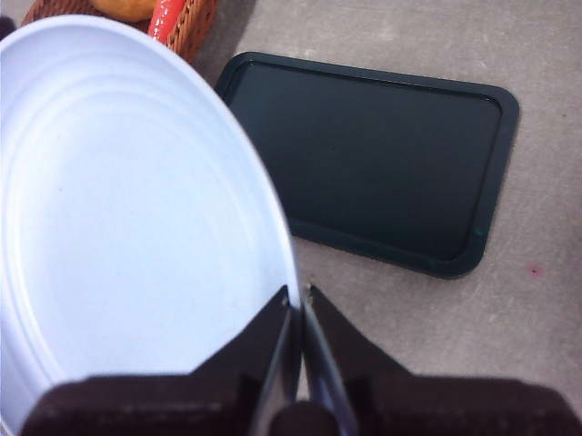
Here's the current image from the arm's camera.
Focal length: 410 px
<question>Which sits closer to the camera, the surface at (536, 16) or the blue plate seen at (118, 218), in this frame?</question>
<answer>The blue plate seen at (118, 218).</answer>
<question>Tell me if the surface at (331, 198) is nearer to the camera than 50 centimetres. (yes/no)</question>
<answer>Yes.</answer>
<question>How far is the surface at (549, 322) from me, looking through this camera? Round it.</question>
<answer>28 centimetres.</answer>
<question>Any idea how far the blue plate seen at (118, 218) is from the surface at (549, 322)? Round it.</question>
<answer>28 centimetres.</answer>
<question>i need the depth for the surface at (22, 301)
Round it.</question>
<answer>19 centimetres.</answer>
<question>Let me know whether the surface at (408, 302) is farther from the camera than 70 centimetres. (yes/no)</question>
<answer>No.</answer>
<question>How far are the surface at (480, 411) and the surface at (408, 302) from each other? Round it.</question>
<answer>26 centimetres.</answer>
